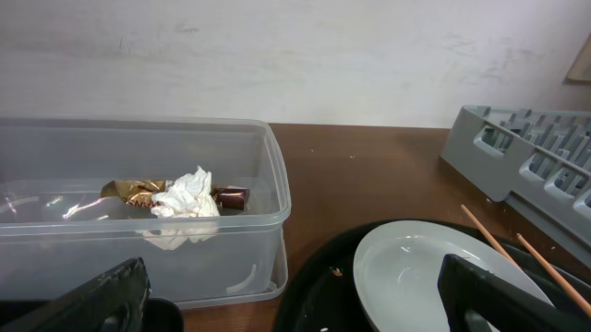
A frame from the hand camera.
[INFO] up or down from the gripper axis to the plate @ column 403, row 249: down
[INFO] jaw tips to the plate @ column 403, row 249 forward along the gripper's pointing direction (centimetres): 19.5
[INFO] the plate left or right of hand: right
